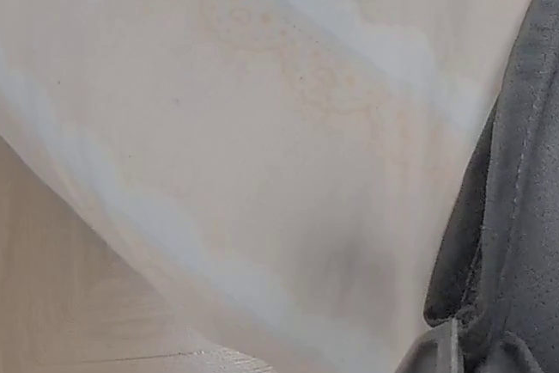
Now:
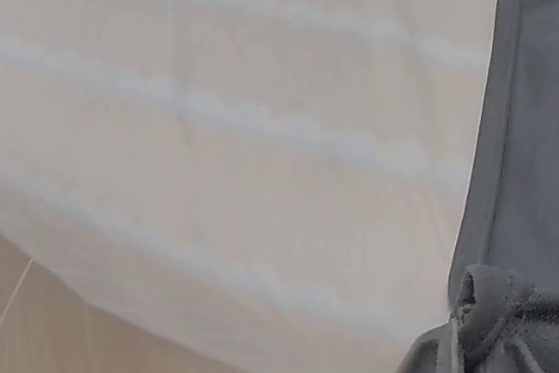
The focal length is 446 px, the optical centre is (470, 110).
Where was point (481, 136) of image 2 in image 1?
[523, 64]
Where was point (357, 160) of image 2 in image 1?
[314, 26]
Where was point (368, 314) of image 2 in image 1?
[239, 288]
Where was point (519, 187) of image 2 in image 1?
[557, 167]
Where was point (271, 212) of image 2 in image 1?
[143, 61]
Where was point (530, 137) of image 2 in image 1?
out of view
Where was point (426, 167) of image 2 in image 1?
[421, 78]
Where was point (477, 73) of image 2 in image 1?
out of view
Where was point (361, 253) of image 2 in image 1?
[259, 184]
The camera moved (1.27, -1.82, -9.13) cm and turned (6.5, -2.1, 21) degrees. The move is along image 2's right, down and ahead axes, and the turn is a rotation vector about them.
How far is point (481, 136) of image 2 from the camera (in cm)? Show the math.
In image 1: (523, 64)
Lens distortion: small
Corrected for the turn = (523, 64) rotated by (-6.5, 2.1, -21) degrees = (528, 95)
Parallax in x = 528 − 481 = 47 px
Pixels from centre = 528 − 470 = 58 px
Depth = (focal length × move right − pixels from centre × move ahead) / parallax = (446 × 1.27 − 58 × (-9.13)) / 47 = (566.42 − (-529.54)) / 47 = 1095.96 / 47 = 23.3 cm
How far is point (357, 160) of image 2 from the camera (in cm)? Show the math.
In image 1: (314, 26)
Lens distortion: too large to triangulate
Depth ≈ 21.5 cm
